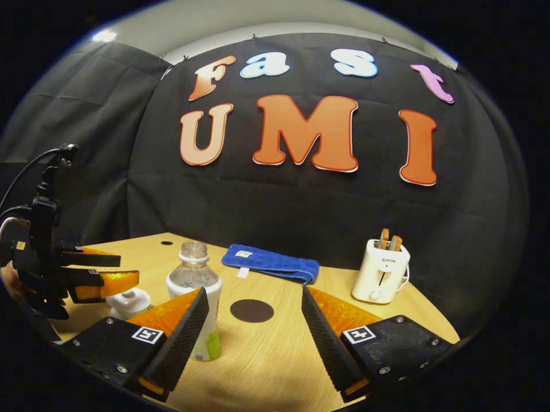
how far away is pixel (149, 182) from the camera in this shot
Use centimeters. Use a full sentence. Measured from the camera, pixel (149, 182) is 71.7cm away.
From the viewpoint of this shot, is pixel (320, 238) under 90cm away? Yes
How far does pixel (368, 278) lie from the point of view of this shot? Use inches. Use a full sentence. In camera coordinates, pixel (368, 278) has a depth of 14.3in.
